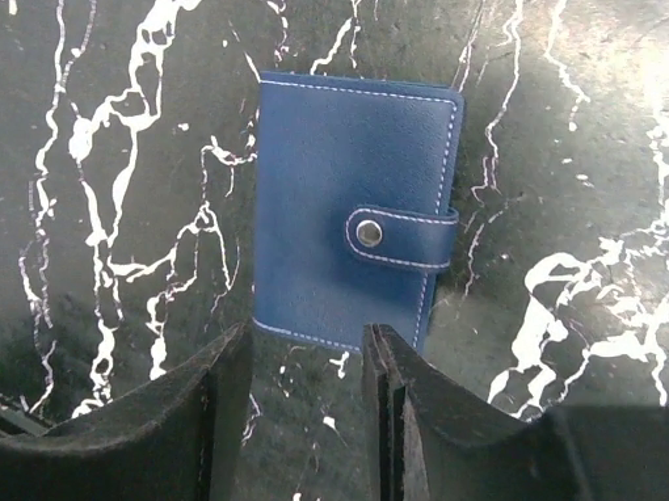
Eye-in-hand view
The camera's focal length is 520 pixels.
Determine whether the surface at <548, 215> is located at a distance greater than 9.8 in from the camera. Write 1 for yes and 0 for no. 0
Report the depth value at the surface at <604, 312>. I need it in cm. About 19.1 cm from the camera.
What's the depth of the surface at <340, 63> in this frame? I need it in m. 0.196 m or so.
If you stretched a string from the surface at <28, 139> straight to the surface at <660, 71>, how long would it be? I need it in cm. roughly 26.9 cm
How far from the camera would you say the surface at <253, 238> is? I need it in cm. It's roughly 22.9 cm from the lens.
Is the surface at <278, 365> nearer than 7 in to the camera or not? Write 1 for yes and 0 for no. 0
